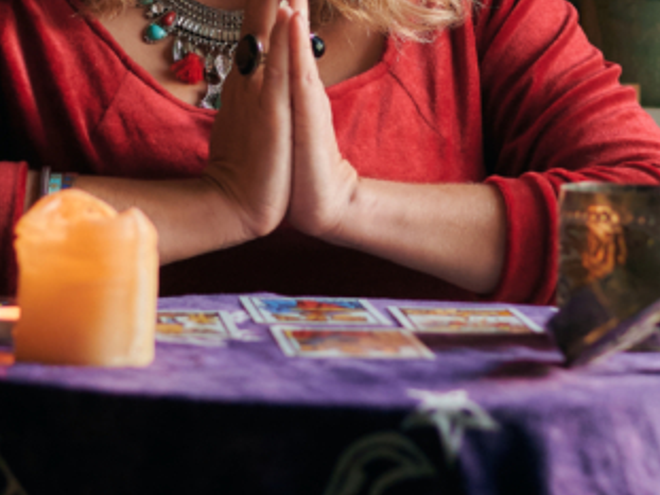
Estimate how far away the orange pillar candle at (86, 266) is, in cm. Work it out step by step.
Edge pixels: (83, 190), (83, 365)
True span ≈ 8.4 cm
Span in pixels = 365 - 190 = 175 px
Focal length ≈ 3130 px
Distance from the camera = focal length * true span / span in pixels = 3130 * 8.4 / 175 = 150.2 cm
